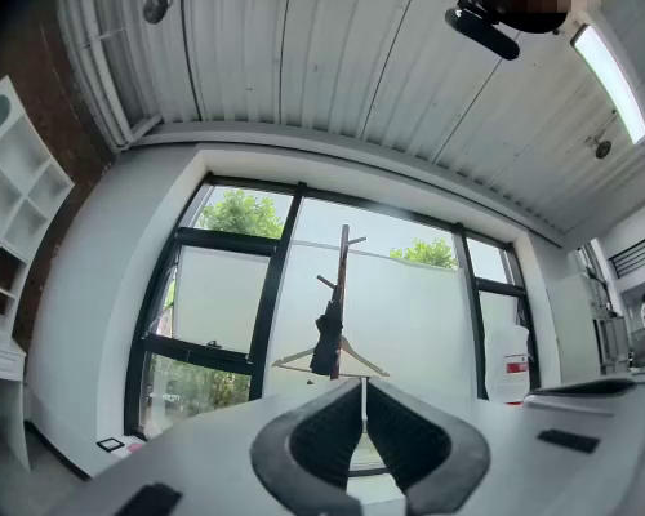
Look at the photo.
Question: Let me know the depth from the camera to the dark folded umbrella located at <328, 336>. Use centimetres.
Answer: 60

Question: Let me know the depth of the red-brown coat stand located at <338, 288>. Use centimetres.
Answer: 71

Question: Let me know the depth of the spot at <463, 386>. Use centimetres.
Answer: 107

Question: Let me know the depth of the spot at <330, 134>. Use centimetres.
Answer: 154

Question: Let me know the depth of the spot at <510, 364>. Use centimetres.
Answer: 63

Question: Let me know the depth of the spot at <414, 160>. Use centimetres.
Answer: 153

